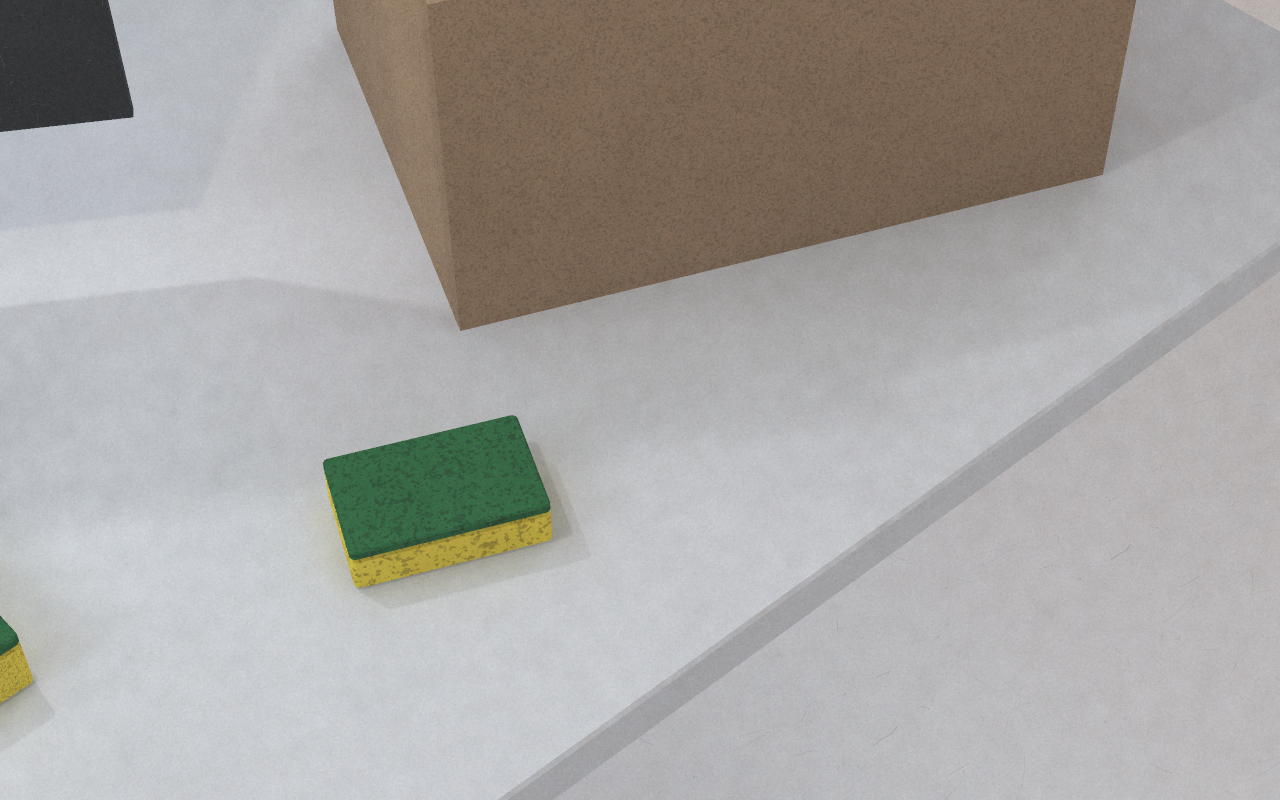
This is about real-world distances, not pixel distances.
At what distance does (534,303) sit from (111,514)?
0.852ft

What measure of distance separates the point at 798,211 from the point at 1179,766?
850mm

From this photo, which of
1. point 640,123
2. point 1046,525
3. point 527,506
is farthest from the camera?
point 1046,525

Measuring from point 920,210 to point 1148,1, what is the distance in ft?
0.899

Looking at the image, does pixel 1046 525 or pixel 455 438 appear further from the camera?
pixel 1046 525

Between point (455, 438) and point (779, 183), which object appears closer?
point (455, 438)

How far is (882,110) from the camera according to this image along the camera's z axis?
3.816 ft

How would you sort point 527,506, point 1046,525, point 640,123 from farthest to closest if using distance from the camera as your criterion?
point 1046,525 → point 640,123 → point 527,506

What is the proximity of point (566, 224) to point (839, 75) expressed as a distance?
0.552ft

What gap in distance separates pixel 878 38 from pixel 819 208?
4.54 inches

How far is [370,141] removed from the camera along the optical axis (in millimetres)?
1290

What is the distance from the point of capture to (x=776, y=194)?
46.49 inches

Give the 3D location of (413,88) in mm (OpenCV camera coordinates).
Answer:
(-121, -166, 1120)

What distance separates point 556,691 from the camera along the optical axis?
100.1 cm

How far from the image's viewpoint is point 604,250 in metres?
1.167

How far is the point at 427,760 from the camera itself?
3.198 ft

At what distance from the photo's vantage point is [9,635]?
982mm

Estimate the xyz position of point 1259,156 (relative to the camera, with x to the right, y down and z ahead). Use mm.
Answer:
(375, -147, 1270)

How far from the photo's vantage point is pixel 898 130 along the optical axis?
3.864ft

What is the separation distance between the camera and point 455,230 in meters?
1.120

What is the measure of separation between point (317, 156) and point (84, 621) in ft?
1.197

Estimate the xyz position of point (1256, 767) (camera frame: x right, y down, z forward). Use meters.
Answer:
(0.536, 0.319, 1.824)
